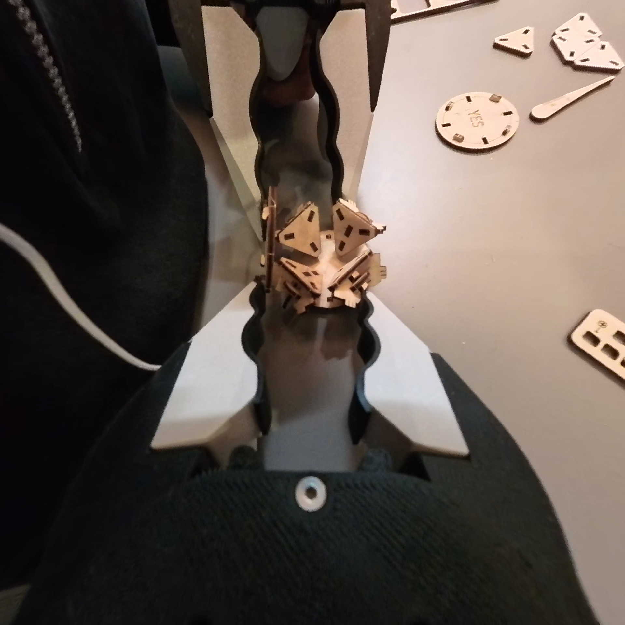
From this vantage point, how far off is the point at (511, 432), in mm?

That's 128 millimetres.

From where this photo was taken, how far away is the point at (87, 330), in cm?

I'd estimate 10 centimetres.

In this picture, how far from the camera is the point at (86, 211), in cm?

The depth is 11 centimetres.

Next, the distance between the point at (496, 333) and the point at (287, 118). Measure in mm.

220 millimetres

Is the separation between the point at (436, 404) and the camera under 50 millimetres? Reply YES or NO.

NO

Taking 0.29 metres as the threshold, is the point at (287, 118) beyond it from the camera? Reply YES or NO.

NO

